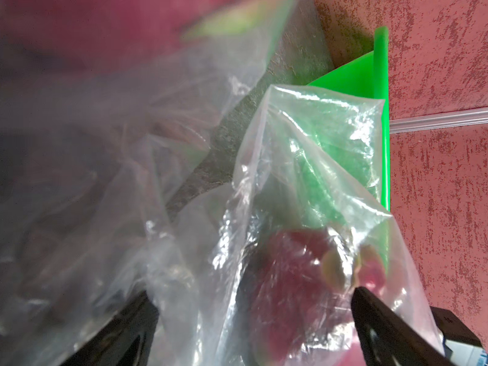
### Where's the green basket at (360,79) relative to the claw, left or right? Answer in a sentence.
Compared with the jaws, the green basket is off to the right.

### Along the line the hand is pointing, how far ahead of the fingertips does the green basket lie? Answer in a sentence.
Along the tool axis, the green basket sits beyond the tool tip by 12.7 cm.

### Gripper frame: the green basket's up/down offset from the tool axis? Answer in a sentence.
The vertical component of the green basket's offset from the gripper axis, in the wrist image, is 8.2 cm up.

